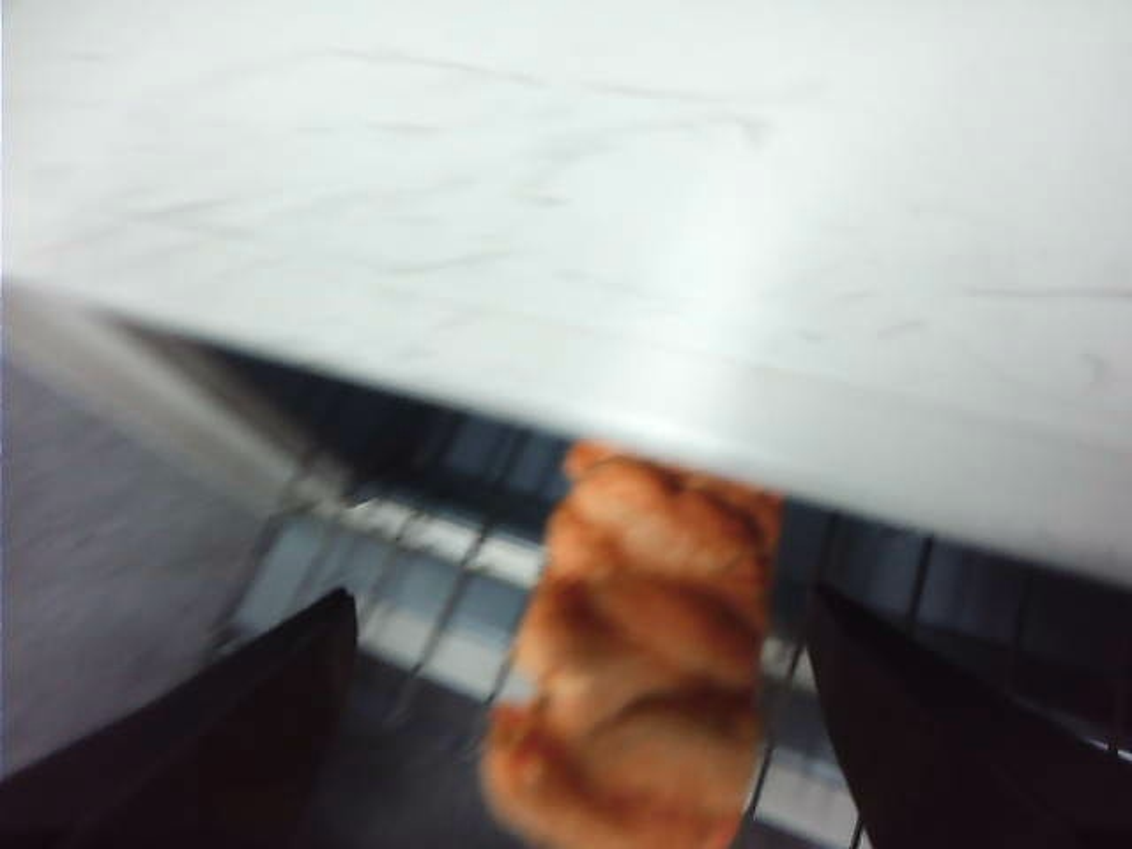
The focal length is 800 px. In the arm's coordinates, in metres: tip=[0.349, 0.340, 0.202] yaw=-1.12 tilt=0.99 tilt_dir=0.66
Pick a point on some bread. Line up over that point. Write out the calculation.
Bread: at (644, 644)
Where the gripper would land: (648, 689)
Gap right in the picture ~ 0.000 m
Gap up in the picture ~ 0.009 m
Picture right, in the arm's axes = (cos(yaw), sin(yaw)) = (cos(-1.12), sin(-1.12)) = (0.436, -0.900)
Picture up, in the arm's axes = (-sin(yaw), cos(yaw)) = (0.900, 0.436)
Move = gap right * picture right + gap up * picture up = 0.000 * (0.436, -0.900) + 0.009 * (0.900, 0.436) = (0.008, 0.004) m
Target = tip + move = (0.349, 0.340) + (0.008, 0.004) = (0.357, 0.344) m
Distance to move = sqrt(0.008**2 + 0.004**2) = 0.009 m
Already lined up (within 0.02 m)? 0.009 < 0.02, so yes
